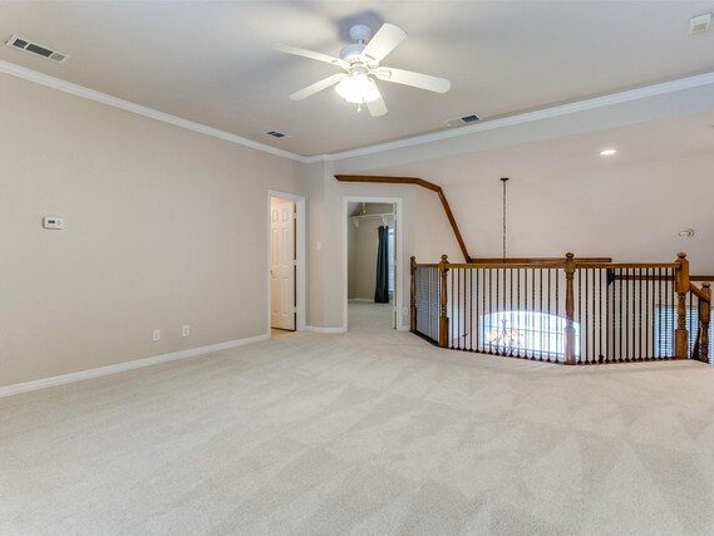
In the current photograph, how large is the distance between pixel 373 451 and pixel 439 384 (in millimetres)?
1329

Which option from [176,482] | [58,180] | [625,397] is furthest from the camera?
[58,180]

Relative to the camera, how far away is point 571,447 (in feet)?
7.26

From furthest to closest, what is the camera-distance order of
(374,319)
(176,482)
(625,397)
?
(374,319), (625,397), (176,482)

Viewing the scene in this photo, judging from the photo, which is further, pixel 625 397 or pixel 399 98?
pixel 399 98

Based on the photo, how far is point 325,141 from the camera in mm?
5109

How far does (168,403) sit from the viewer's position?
302 centimetres

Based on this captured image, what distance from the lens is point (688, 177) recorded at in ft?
15.8

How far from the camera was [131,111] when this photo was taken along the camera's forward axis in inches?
158

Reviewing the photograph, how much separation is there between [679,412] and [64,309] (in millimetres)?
5035

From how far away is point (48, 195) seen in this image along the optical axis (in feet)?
11.5

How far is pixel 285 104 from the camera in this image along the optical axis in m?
3.95

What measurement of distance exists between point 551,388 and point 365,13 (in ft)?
10.4

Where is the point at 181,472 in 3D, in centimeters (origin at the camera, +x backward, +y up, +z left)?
(-203, -105, 90)

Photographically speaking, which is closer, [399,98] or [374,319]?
[399,98]

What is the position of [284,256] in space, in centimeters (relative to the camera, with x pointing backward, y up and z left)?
(-619, 18, 114)

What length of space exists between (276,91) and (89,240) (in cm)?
226

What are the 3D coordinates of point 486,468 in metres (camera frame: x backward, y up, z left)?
(-2.01, -1.05, -0.68)

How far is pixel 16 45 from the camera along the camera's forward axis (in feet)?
9.67

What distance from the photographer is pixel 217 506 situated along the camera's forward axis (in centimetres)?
175

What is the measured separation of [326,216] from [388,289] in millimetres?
4806

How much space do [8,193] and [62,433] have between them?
6.78ft
